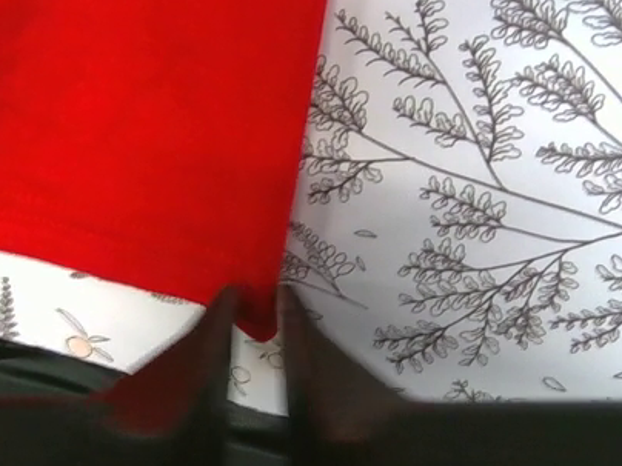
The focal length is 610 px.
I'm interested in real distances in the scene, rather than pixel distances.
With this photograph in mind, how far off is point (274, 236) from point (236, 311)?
0.025 m

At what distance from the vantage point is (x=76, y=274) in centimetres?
16.9

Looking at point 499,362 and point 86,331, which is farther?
point 86,331

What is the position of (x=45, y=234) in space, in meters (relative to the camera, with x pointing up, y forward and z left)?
(0.000, 0.162, 0.073)

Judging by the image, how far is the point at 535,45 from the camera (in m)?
0.121

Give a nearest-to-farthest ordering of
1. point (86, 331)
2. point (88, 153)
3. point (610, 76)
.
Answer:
point (610, 76) → point (88, 153) → point (86, 331)

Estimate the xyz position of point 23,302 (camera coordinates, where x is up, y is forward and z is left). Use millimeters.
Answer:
(-21, 178, 88)

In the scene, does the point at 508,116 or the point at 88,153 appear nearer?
the point at 508,116

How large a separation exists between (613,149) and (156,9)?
0.100 metres

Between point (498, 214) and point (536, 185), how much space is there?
0.033 ft

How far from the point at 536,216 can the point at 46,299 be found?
13.6 centimetres

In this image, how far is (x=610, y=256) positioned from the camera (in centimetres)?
13.4

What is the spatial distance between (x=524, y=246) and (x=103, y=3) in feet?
0.357

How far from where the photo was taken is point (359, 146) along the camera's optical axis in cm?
13.6

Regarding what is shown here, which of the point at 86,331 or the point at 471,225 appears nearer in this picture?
the point at 471,225

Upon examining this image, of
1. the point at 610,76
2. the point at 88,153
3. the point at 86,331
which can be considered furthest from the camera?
the point at 86,331

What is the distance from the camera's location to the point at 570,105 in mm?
124

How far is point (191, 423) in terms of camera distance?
85 mm

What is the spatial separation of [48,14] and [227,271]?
2.96 inches

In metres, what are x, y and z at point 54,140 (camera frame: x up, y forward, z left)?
(0.024, 0.149, 0.065)

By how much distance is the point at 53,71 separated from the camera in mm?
142

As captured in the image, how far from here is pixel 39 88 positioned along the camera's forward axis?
144 millimetres

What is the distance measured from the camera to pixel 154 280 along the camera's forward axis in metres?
0.160
